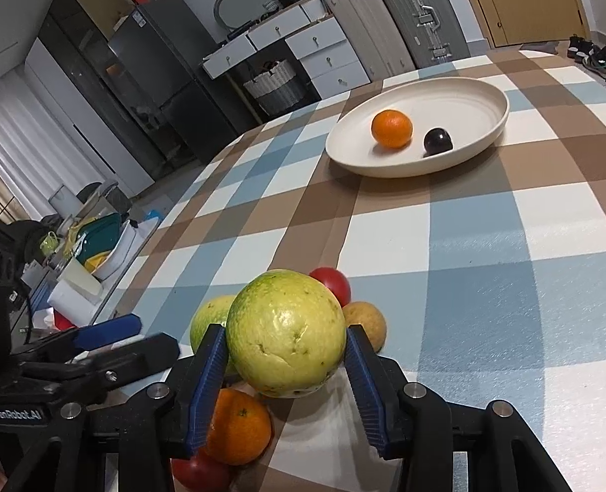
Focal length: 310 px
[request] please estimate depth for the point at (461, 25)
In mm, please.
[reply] Looks like 1470 mm.
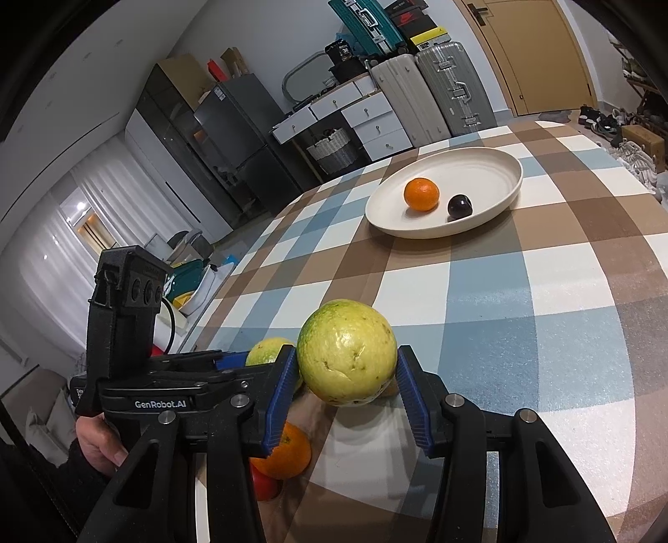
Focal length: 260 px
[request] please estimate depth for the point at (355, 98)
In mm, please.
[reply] Looks like 1409 mm.
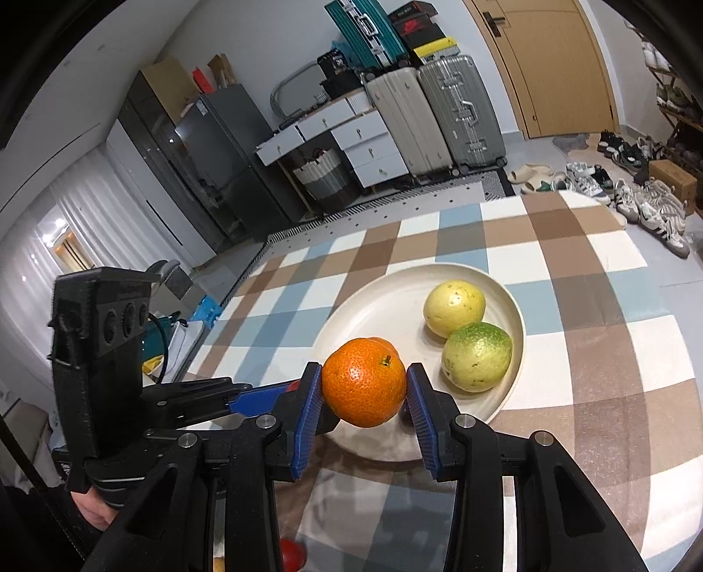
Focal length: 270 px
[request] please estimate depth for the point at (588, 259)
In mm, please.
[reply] Looks like 202 mm.
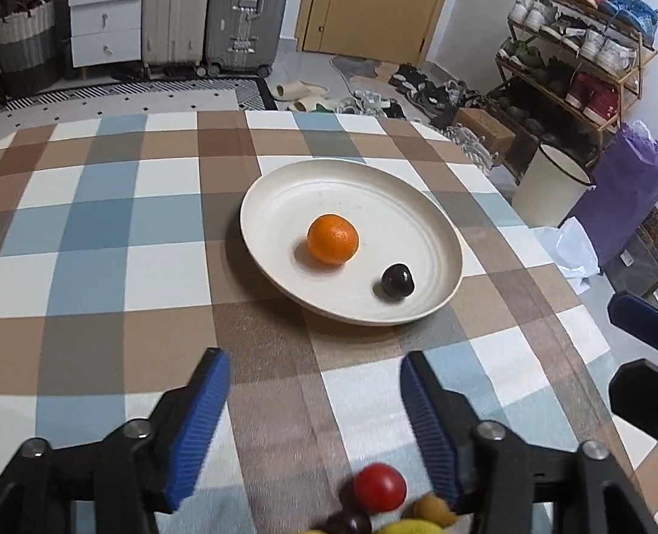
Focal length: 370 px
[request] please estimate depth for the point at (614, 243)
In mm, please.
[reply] Looks like 1101 mm.
